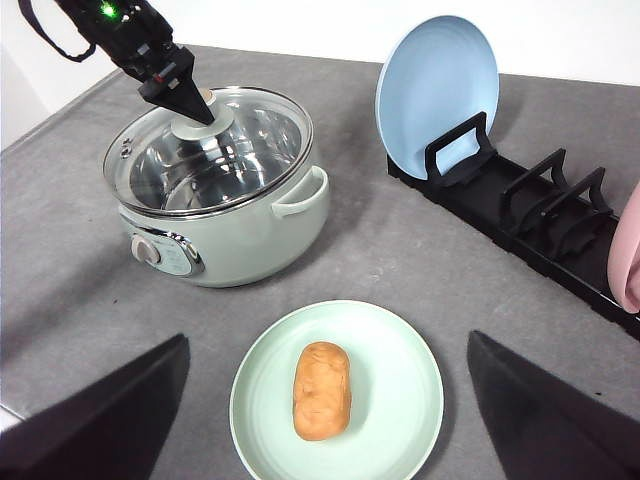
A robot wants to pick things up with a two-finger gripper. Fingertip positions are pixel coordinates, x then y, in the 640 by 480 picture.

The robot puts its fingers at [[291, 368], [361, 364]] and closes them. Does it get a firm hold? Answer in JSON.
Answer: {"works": true}

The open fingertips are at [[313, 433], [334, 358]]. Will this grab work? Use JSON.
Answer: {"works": false, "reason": "too_narrow"}

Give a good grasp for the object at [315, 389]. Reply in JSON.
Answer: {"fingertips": [[286, 395], [363, 391]]}

